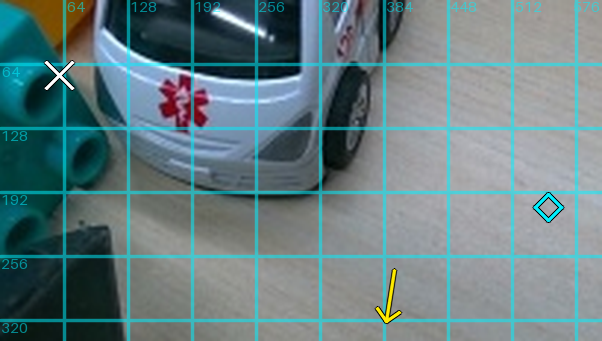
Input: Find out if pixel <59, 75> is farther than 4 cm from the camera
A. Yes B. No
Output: A.
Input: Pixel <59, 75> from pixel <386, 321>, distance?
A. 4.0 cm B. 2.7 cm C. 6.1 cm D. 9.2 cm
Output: C.
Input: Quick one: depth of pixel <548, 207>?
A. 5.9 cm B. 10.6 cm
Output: B.
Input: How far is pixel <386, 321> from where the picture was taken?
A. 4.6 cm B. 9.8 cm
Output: B.
